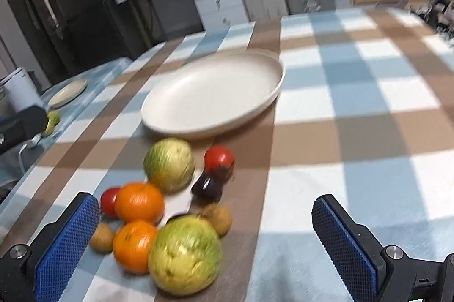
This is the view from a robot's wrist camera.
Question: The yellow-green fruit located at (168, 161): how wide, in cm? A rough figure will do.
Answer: 5 cm

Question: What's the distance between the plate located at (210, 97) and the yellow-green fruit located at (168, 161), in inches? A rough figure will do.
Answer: 6 in

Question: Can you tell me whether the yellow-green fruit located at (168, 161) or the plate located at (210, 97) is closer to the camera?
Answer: the yellow-green fruit

